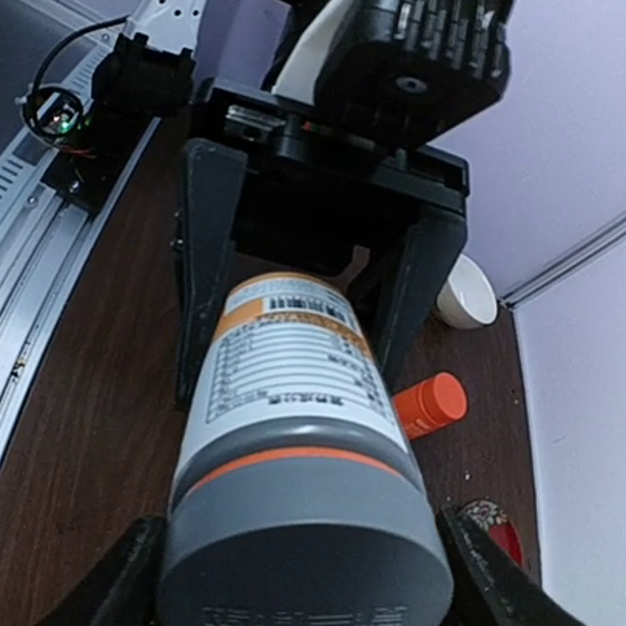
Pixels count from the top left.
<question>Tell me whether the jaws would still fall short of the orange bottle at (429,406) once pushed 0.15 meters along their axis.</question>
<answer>yes</answer>
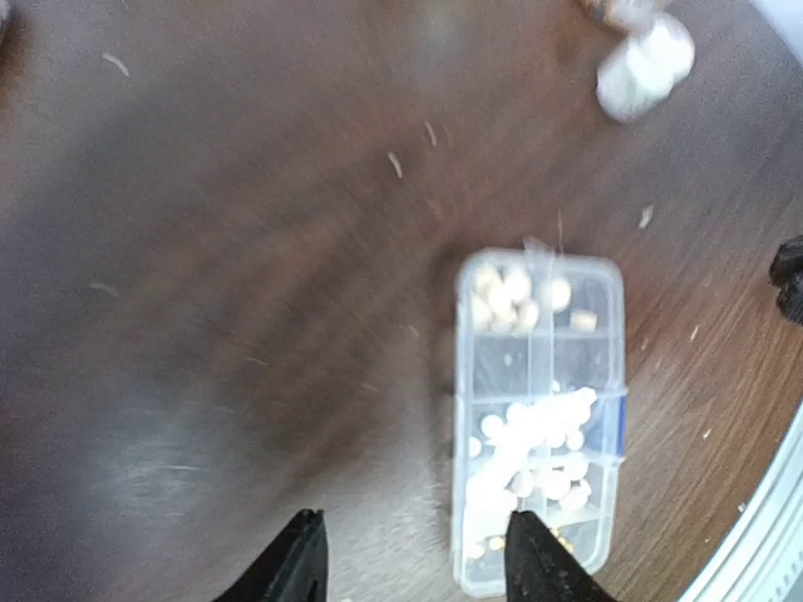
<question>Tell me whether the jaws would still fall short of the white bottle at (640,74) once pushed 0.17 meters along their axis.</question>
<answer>no</answer>
